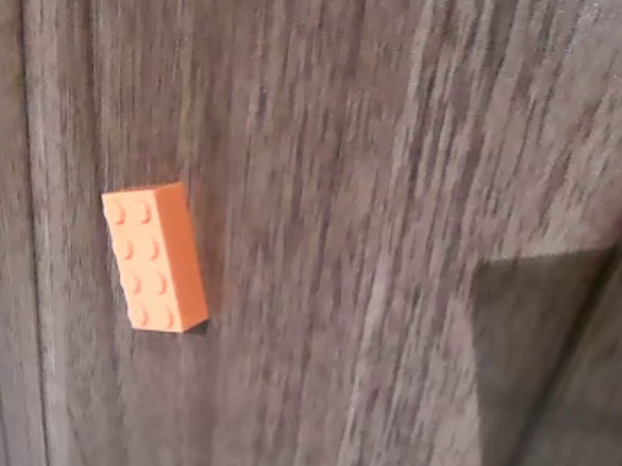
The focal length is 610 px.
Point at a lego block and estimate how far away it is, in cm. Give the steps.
Pixel: (154, 256)
Opposite edges: (143, 187), (168, 331)
Span in the image = √((168 - 143)² + (331 - 187)²) = 146 px
Actual span ≈ 3.4 cm
Depth = focal length × actual span / span in the image = 610 × 3.4 / 146 = 14.2 cm
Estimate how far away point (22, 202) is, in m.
0.184
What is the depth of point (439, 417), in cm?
12.3
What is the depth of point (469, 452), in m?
0.122
